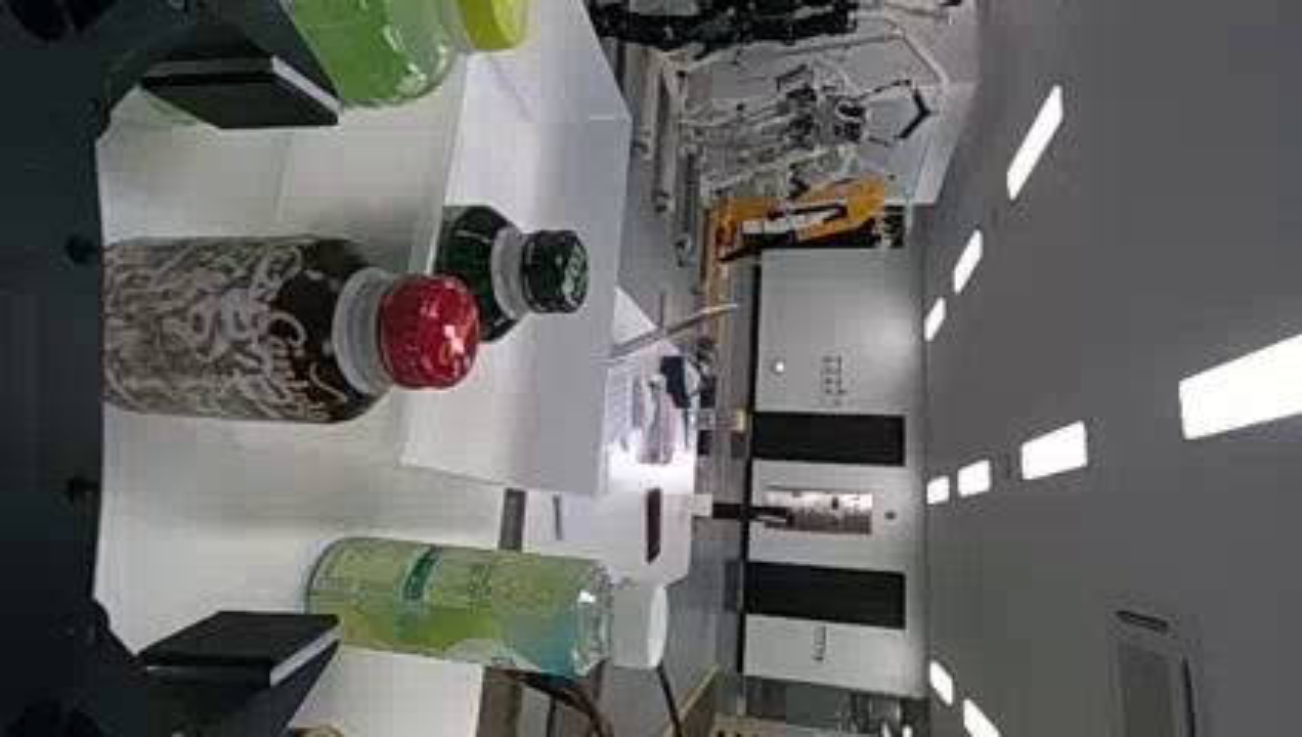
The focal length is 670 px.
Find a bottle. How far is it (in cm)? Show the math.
Location: (265, 330)
Edges: (290, 237), (290, 419)
Span in pixels = 419 - 237 = 182 px
Real span ≈ 6.1 cm
Depth = focal length · real span / span in pixels = 670 · 6.1 / 182 = 22.5 cm
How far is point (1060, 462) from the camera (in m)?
4.568
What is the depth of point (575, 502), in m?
1.038
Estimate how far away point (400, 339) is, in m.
0.217
